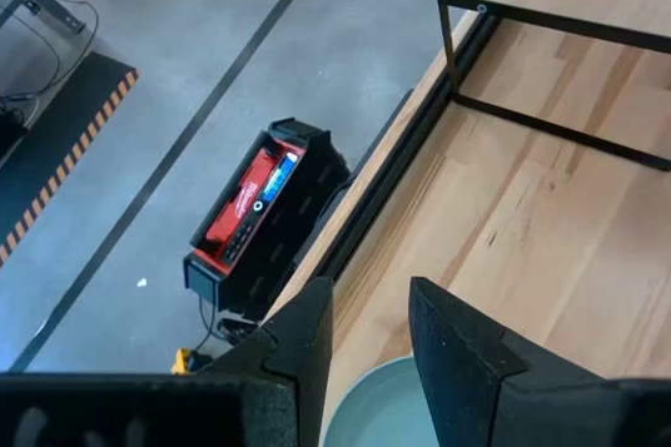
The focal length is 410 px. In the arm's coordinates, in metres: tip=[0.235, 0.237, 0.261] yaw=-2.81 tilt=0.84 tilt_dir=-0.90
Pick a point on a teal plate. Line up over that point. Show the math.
Teal plate: at (382, 417)
Spot straight below the gripper: (465, 371)
Error right in the picture ~ -0.073 m
Error up in the picture ~ -0.035 m
Picture right, in the arm's axes = (cos(yaw), sin(yaw)) = (cos(-2.81), sin(-2.81)) = (-0.946, -0.326)
Picture up, in the arm's axes = (-sin(yaw), cos(yaw)) = (0.326, -0.946)
Move = error right * picture right + error up * picture up = -0.073 * (-0.946, -0.326) + (-0.035) * (0.326, -0.946) = (0.058, 0.057) m
Goal = tip + move = (0.235, 0.237) + (0.058, 0.057) = (0.293, 0.294) m
Length of the move = sqrt(0.058**2 + 0.057**2) = 0.081 m
Lined up before the move (within 0.02 m)? 0.081 >= 0.02, so no
